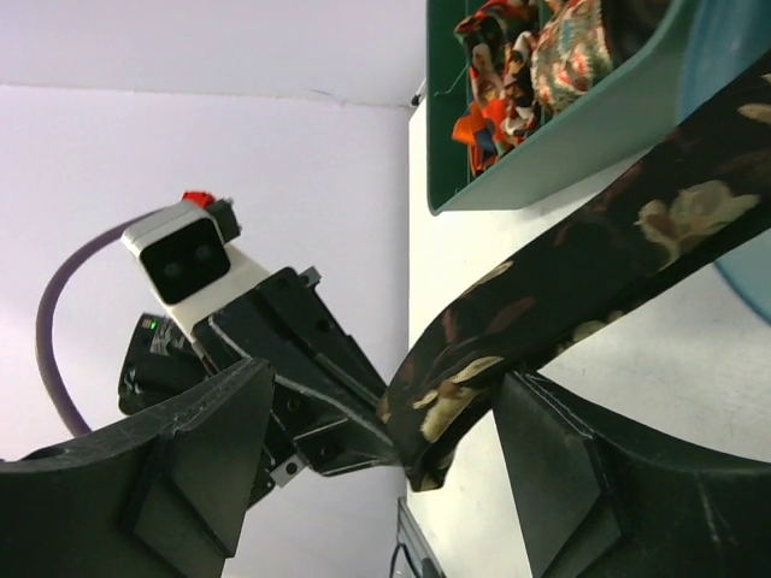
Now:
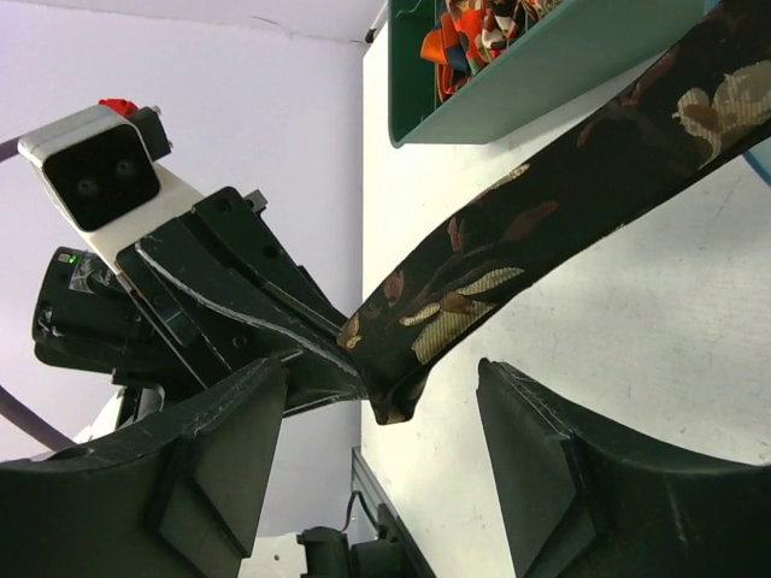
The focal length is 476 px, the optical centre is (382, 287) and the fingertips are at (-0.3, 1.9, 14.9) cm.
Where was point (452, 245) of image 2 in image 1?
[447, 336]
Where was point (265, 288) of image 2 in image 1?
[316, 360]
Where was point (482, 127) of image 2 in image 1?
[513, 196]
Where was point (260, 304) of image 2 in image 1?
[312, 374]
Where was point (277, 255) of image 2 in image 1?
[328, 329]
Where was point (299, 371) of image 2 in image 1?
[344, 435]
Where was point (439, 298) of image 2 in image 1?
[436, 384]
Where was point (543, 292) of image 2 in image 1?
[576, 354]
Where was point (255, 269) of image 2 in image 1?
[309, 342]
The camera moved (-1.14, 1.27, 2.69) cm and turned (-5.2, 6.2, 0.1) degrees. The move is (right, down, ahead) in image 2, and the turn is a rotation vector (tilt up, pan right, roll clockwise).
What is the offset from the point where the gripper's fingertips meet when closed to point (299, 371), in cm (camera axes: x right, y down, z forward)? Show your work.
Same point in image 1: (344, 435)
Lens distortion: too large to triangulate
Depth by eye ≈ 19.4 cm
Right of the camera = (x − centre x) × depth ÷ focal length = (299 − 382) × 19.4 ÷ 476 = -3.4 cm
Down from the camera = (y − centre y) × depth ÷ focal length = (371 − 287) × 19.4 ÷ 476 = 3.4 cm
From the fingertips = (right, down, depth) − fingertips = (-3.4, 3.4, 19.4) − (-0.3, 1.9, 14.9) = (-3.1, 1.5, 4.5) cm
Between the fingers? no
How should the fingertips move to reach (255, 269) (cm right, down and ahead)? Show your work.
Same point in image 1: (309, 342)
Lens distortion: small
Corrected for the turn = (309, 342) rotated by (5.2, -6.2, -0.1) degrees = (256, 299)
Shift in y = 299 − 269 = 30 px
Pixels from centre = 299 − 287 = 12 px
Depth = (focal length × move down − pixels from centre × move ahead) ÷ shift = (476 × 1.27 − 12 × 2.69) ÷ 30 = (604.52 − 32.28) ÷ 30 = 572.24 ÷ 30 = 19.1 cm
Right of the camera = (x − centre x) × depth ÷ focal length = (255 − 382) × 19.1 ÷ 476 = -5.1 cm
Down from the camera = (y − centre y) × depth ÷ focal length = (269 − 287) × 19.1 ÷ 476 = -0.7 cm
From the fingertips = (right, down, depth) − fingertips = (-5.1, -0.7, 19.1) − (-0.3, 1.9, 14.9) = (-4.8, -2.6, 4.2) cm
Between the fingers? no
